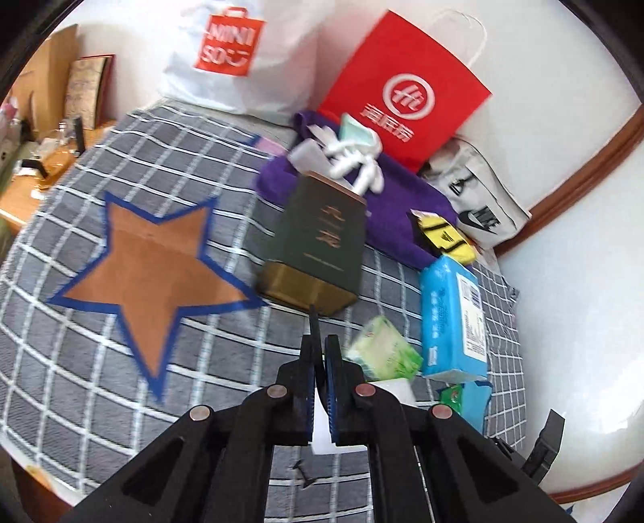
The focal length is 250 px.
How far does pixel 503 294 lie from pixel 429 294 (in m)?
0.387

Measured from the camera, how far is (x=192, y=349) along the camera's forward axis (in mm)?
167

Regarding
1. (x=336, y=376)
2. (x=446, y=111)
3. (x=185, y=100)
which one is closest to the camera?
(x=336, y=376)

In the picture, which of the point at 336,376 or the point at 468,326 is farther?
the point at 468,326

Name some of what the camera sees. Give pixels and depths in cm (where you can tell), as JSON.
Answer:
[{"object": "white shopping bag", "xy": [241, 52]}, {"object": "white foam block", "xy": [322, 436]}, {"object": "purple cloth", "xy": [402, 209], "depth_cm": 39.8}]

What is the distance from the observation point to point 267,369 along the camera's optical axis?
0.189 metres

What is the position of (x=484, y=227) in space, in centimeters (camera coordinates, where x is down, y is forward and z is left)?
(-12.4, 48.1, -39.2)

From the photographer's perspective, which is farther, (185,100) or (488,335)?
(488,335)

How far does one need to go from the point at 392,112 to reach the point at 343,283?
337 mm

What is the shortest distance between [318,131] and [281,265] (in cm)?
29.7

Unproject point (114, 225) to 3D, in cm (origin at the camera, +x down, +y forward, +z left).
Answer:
(-5.1, 16.8, 18.9)

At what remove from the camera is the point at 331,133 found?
362 millimetres

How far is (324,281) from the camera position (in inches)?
7.16

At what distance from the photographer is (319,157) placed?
31.3 cm

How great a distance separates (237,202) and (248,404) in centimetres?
22.3

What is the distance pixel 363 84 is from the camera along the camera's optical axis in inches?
11.82

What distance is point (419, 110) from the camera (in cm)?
31.9

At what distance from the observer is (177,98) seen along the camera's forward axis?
267 millimetres
